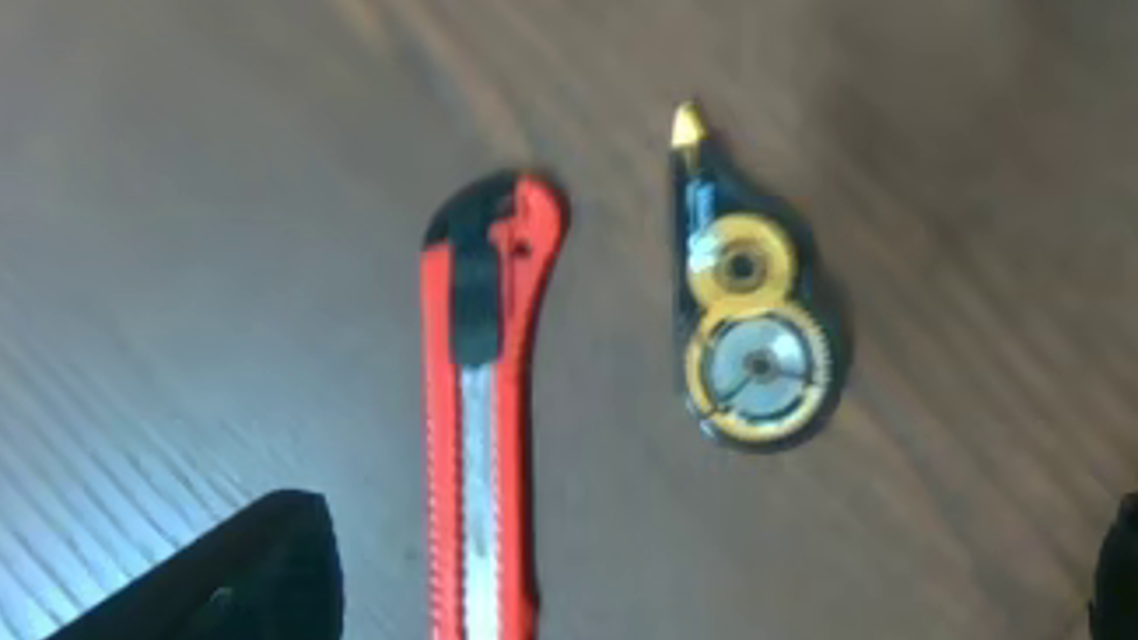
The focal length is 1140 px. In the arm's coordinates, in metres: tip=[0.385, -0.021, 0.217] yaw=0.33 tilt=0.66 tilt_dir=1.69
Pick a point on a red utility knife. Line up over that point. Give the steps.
Red utility knife: at (502, 222)
Going straight down, the gripper lands at: (577, 423)
Offset right in the image ≈ -0.023 m
Offset up in the image ≈ 0.054 m
Image right, in the arm's axes = (cos(yaw), sin(yaw)) = (cos(0.33), sin(0.33)) = (0.946, 0.324)
Image up, in the arm's axes = (-sin(yaw), cos(yaw)) = (-0.324, 0.946)
Move = offset right × image right + offset up × image up = -0.023 × (0.946, 0.324) + 0.054 × (-0.324, 0.946) = (-0.039, 0.044) m
Target = tip + move = (0.385, -0.021) + (-0.039, 0.044) = (0.346, 0.023) m
Distance to move = √((-0.039)² + 0.044²) = 0.059 m
Lined up to begin with (within 0.02 m)? 0.059 ≥ 0.02, so no
